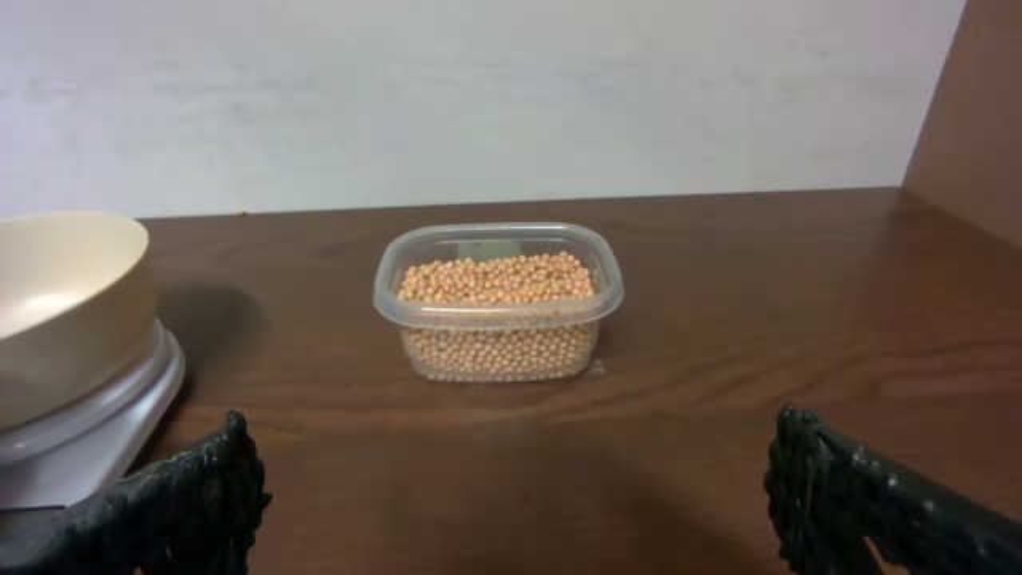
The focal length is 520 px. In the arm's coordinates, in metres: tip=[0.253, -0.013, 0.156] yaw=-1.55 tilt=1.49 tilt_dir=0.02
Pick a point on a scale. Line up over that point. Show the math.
Scale: pixel (69, 452)
Going straight down, the gripper lands: below the image
Offset right in the image ≈ -0.239 m
Offset up in the image ≈ 0.130 m
Image right, in the arm's axes = (cos(yaw), sin(yaw)) = (cos(-1.55), sin(-1.55)) = (0.021, -1.000)
Image up, in the arm's axes = (-sin(yaw), cos(yaw)) = (1.000, 0.021)
Move = offset right · image right + offset up · image up = -0.239 · (0.021, -1.000) + 0.130 · (1.000, 0.021) = (0.125, 0.242) m
Goal = tip + move = (0.253, -0.013) + (0.125, 0.242) = (0.378, 0.229) m
Length of the move = √(0.125² + 0.242²) = 0.272 m
Lined up before moving (within 0.02 m)? 0.272 ≥ 0.02, so no
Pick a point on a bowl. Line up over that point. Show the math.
Bowl: pixel (51, 265)
Going straight down, the gripper lands: below the image
Offset right in the image ≈ -0.310 m
Offset up in the image ≈ 0.241 m
Image right, in the arm's axes = (cos(yaw), sin(yaw)) = (cos(-1.55), sin(-1.55)) = (0.021, -1.000)
Image up, in the arm's axes = (-sin(yaw), cos(yaw)) = (1.000, 0.021)
Move = offset right · image right + offset up · image up = -0.310 · (0.021, -1.000) + 0.241 · (1.000, 0.021) = (0.234, 0.315) m
Goal = tip + move = (0.253, -0.013) + (0.234, 0.315) = (0.487, 0.302) m
Length of the move = √(0.234² + 0.315²) = 0.392 m
Lined up before moving (within 0.02 m)? 0.392 ≥ 0.02, so no
